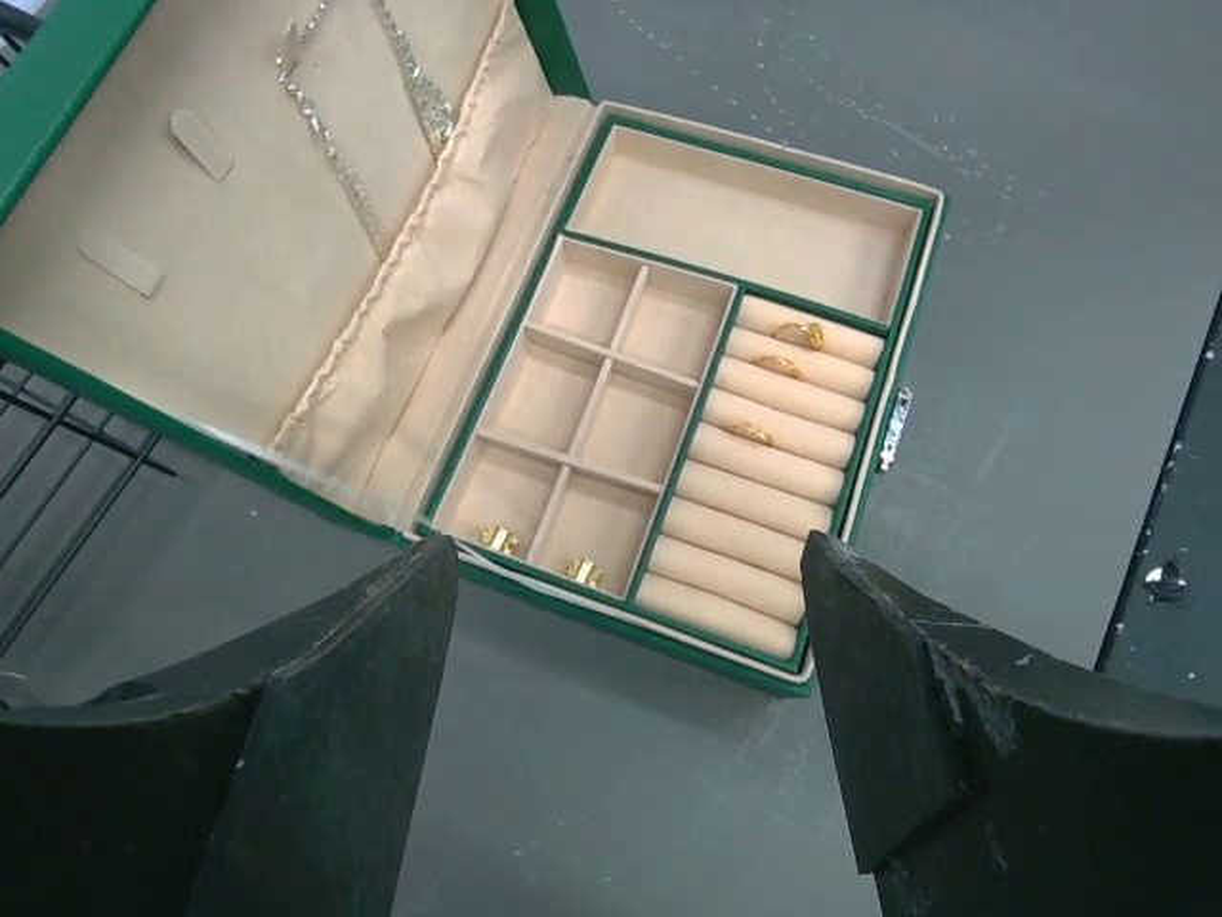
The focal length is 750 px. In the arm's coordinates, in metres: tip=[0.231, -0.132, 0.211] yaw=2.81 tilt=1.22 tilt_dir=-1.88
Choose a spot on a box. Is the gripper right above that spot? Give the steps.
Box: pixel (350, 247)
Where the gripper would land: (659, 636)
Offset right in the image: about -0.103 m
Offset up in the image: about 0.126 m
Image right, in the arm's axes = (cos(yaw), sin(yaw)) = (cos(2.81), sin(2.81)) = (-0.946, 0.326)
Image up, in the arm's axes = (-sin(yaw), cos(yaw)) = (-0.326, -0.946)
Move = offset right * image right + offset up * image up = -0.103 * (-0.946, 0.326) + 0.126 * (-0.326, -0.946) = (0.056, -0.153) m
Target = tip + move = (0.231, -0.132) + (0.056, -0.153) = (0.287, -0.285) m
Length of the move = sqrt(0.056^2 + (-0.153)^2) = 0.163 m
Lined up (within 0.02 m)? 0.163 >= 0.02, so no
